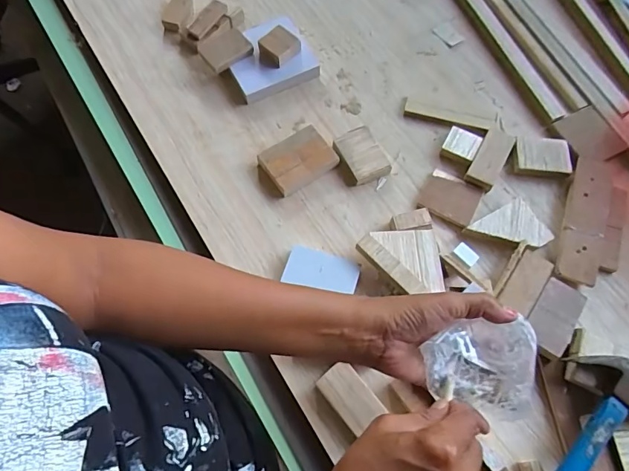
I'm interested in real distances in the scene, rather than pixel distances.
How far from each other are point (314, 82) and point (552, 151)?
1.038ft

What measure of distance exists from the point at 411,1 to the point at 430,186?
31.3cm

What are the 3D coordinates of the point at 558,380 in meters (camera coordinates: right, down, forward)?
(0.247, 0.147, 0.436)

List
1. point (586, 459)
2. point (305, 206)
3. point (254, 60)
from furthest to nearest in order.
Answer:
point (254, 60), point (305, 206), point (586, 459)

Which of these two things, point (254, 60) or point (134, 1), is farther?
point (134, 1)

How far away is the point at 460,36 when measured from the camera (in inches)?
24.46

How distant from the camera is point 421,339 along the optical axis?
0.32 m

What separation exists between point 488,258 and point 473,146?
143 millimetres

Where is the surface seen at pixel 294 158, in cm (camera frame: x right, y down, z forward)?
(-2.4, -9.3, 52.1)

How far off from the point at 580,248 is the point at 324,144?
0.31 m

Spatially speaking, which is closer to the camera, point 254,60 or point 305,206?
point 305,206

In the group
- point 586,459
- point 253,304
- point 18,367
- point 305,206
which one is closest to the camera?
point 18,367

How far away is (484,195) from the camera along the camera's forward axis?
0.52 metres

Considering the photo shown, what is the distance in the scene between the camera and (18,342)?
0.516 ft

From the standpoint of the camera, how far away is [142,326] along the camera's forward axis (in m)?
0.29

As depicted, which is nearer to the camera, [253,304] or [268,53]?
[253,304]

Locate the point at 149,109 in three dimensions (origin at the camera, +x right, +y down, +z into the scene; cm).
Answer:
(-21.4, -16.4, 56.2)

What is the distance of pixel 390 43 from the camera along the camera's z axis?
607 millimetres

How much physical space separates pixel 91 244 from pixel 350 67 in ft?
1.45

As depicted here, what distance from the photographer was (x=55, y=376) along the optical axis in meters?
0.16

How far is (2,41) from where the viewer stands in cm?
148.9

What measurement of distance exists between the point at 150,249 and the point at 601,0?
71.9 cm

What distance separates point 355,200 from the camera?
0.53 meters
